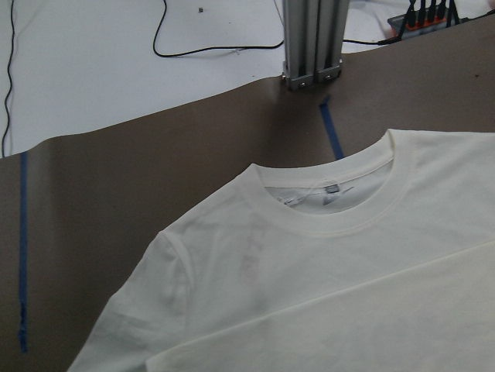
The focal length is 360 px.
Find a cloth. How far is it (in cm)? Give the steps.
Pixel: (284, 238)
Opposite edges: (249, 167), (301, 303)
Size in the image = √((301 − 249)² + (303 − 167)²) = 146 px
Real size ≈ 16.4 cm
Depth = focal length × real size / size in the image = 360 × 16.4 / 146 = 40.4 cm
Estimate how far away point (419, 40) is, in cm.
45.7
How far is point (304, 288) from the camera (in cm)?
37.5
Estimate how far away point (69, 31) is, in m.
0.703
